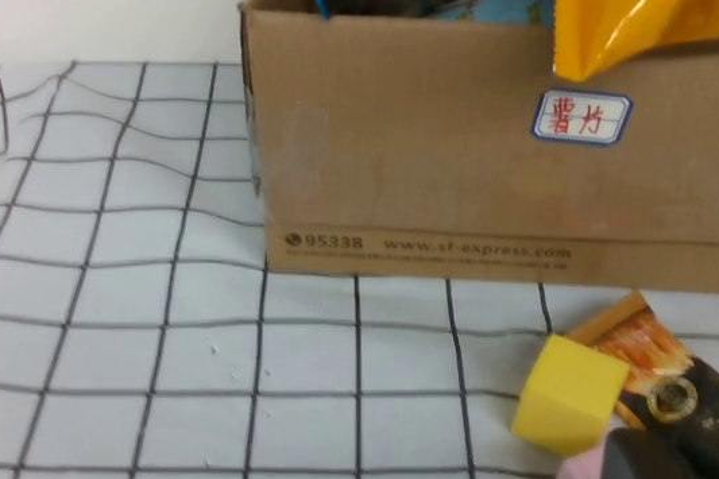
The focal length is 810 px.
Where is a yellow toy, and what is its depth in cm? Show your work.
Pixel: (573, 385)
Opposite edges: (549, 448), (589, 348)
Size in pixels = sqrt((589 - 549)^2 + (448 - 348)^2) = 108 px
Physical size: about 4.8 cm
Distance from the camera = focal length * physical size / size in pixels = 810 * 4.8 / 108 = 36.0 cm
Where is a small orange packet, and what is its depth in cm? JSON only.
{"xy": [627, 0], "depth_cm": 26.7}
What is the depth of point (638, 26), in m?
0.270
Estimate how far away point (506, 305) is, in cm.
42.4
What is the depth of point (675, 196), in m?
0.378
